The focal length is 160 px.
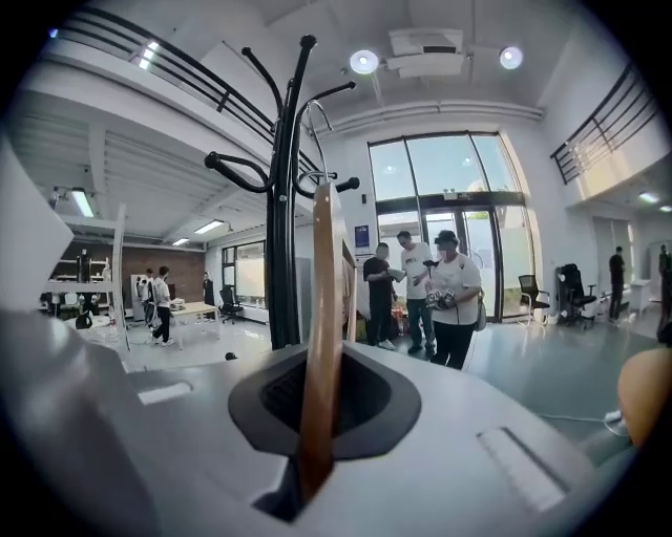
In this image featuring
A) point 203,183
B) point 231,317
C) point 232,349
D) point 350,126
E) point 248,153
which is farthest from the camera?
point 231,317

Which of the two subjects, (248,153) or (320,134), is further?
(320,134)

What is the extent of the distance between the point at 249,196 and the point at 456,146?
4.569 m

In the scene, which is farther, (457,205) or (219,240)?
(219,240)

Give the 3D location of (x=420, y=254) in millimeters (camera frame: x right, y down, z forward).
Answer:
(1194, -132, 2058)

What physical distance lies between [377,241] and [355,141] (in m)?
2.658

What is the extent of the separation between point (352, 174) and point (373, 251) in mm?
1868

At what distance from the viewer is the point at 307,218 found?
11.952 feet

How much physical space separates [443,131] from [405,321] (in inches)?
173.58

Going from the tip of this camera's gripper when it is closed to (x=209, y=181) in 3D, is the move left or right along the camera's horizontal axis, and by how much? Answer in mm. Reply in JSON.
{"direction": "left", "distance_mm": 1875}

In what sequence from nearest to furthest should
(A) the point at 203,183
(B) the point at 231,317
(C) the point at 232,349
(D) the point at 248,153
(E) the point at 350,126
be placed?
(D) the point at 248,153
(A) the point at 203,183
(C) the point at 232,349
(E) the point at 350,126
(B) the point at 231,317

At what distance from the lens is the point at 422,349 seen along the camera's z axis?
79.98 inches

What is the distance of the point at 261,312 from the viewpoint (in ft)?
13.625

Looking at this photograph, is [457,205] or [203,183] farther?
[457,205]

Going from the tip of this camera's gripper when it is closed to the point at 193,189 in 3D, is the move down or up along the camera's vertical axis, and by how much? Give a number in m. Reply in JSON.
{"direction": "up", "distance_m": 1.260}

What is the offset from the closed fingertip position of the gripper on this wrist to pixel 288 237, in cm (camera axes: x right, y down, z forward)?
(-7.8, -10.1, 17.4)

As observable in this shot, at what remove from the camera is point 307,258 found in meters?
3.521

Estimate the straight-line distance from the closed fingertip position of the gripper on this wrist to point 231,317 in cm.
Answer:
555.3

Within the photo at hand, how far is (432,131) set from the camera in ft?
9.097

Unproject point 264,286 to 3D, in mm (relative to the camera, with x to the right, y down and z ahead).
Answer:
(-2066, 674, 4383)

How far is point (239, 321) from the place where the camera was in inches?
165.77

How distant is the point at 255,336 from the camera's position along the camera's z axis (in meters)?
3.183

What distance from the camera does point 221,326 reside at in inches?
141.82

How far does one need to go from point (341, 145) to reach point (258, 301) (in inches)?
193.46

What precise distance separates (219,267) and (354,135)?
597.2 cm

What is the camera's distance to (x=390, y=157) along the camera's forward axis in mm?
3252

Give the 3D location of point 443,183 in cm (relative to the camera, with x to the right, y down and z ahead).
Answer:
(231.8, -172.7, 278.7)
